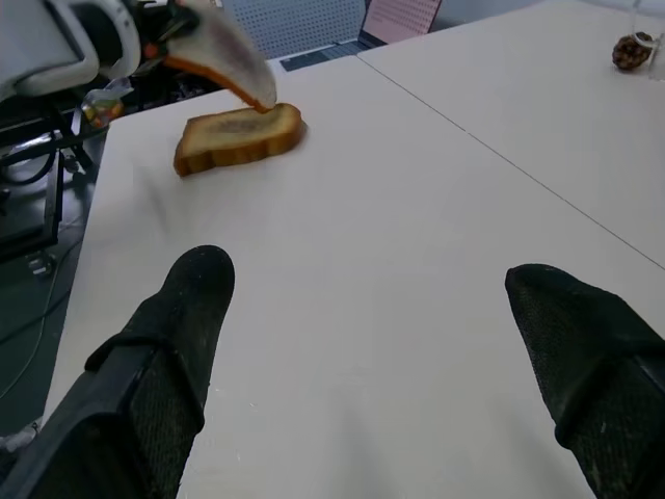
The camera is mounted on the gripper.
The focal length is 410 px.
the pale slice at (223, 56) camera range: 15.4 inches.
camera range to the surface at (151, 476): 2.4 inches.
distance the surface at (405, 80) to the pale slice at (223, 56): 10.0 inches.
viewer distance to the surface at (301, 480): 7.7 inches.
camera range to the surface at (405, 80): 21.2 inches.
